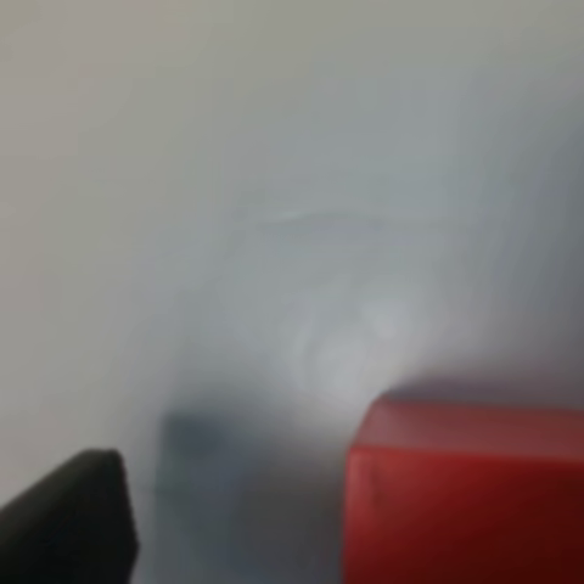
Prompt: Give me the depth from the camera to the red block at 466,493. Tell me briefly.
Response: Looks like 9.4 centimeters.

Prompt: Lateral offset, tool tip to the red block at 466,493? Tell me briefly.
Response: It comes to 0.6 centimeters to the right.

